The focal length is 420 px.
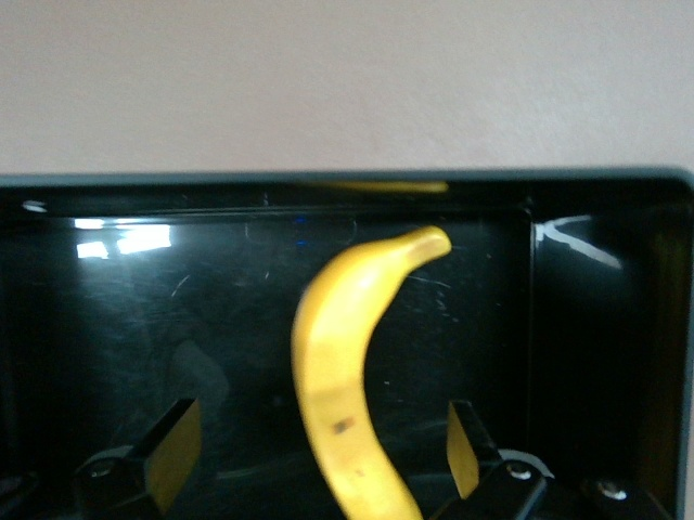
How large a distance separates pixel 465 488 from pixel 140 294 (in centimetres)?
18.8

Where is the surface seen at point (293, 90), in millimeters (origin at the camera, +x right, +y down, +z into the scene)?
(-30, -93, 224)

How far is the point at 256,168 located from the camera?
0.226m

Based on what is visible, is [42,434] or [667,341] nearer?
[667,341]

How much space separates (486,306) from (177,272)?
0.174 meters

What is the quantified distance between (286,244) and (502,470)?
0.519ft

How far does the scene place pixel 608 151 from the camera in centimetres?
24.2

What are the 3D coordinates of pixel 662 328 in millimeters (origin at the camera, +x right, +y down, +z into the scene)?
(130, 27, 174)

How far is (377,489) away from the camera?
20.9 cm

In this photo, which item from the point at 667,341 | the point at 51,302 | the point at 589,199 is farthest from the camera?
the point at 51,302

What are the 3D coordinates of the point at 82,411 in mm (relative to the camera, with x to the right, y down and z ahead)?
(-148, 81, 230)

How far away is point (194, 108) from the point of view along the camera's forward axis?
0.220 metres

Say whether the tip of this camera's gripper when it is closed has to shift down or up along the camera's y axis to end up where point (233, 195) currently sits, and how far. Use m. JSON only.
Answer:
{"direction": "up", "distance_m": 0.093}

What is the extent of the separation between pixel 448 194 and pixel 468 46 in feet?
0.304

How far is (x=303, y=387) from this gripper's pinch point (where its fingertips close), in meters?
0.042

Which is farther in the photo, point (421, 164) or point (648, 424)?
point (421, 164)

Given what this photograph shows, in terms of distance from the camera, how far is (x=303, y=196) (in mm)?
195

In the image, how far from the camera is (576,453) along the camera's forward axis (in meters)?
0.217

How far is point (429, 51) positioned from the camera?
0.228 metres

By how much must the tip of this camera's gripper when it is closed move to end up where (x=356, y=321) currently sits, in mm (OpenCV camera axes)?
(13, -35, 41)

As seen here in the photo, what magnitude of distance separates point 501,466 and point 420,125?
0.583ft

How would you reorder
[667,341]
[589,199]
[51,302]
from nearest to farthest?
1. [667,341]
2. [589,199]
3. [51,302]

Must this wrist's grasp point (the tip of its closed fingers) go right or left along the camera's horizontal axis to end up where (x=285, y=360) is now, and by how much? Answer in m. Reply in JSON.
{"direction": "left", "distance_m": 0.026}

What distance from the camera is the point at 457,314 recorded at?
24.1 cm

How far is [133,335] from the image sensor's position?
9.00 inches

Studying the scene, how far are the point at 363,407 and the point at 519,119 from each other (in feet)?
0.588
